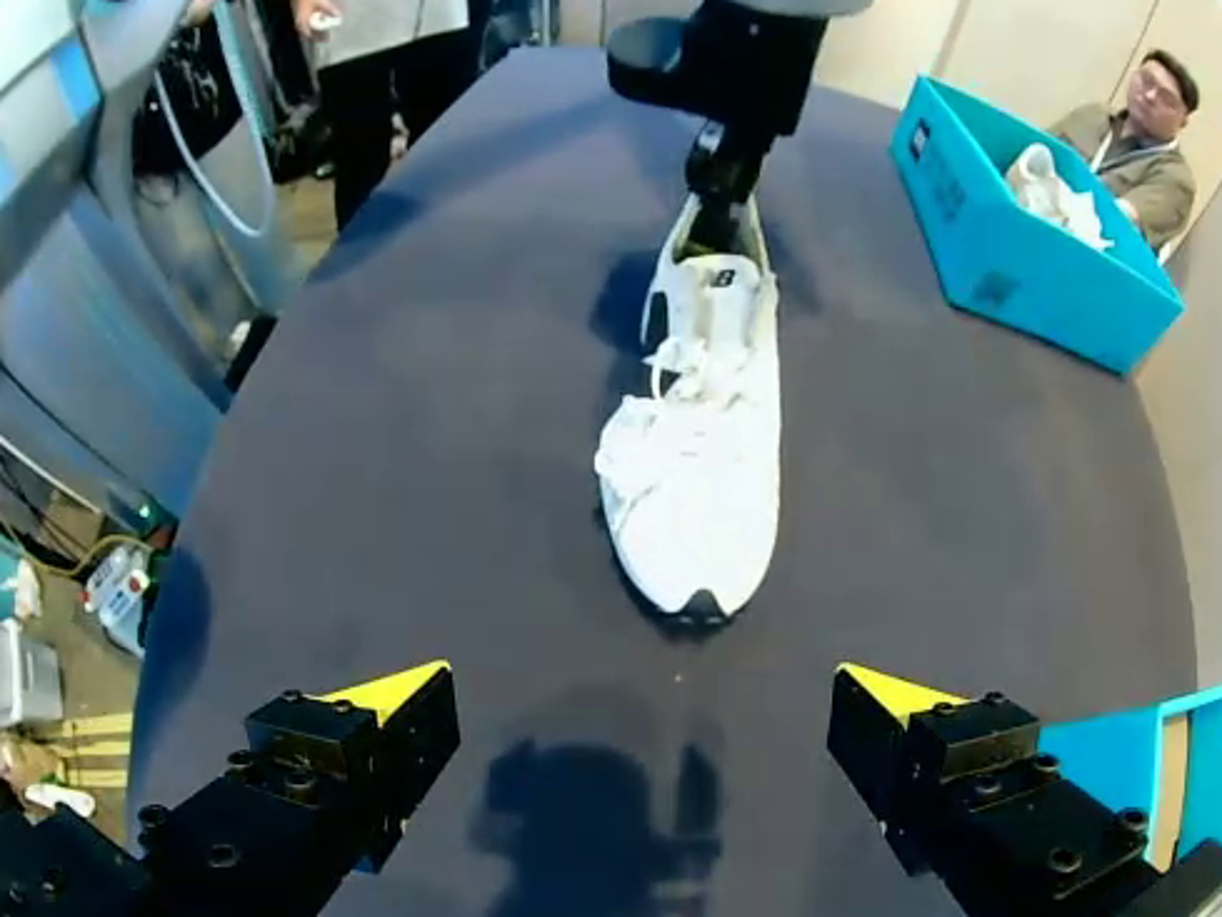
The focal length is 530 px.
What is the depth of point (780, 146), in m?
0.569
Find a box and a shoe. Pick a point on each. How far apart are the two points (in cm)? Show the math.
Box: pixel (1013, 268), depth ≈ 39.0 cm
Shoe: pixel (685, 460), depth ≈ 27.5 cm
Difference across the image ≈ 39.1 cm
Depth difference = 39.0 - 27.5 = 11.5 cm
Distance = sqrt(difference across the image^2 + depth difference^2) = sqrt(39.1^2 + 11.5^2) = 40.8 cm
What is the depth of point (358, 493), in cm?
32.7
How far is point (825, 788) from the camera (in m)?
0.266
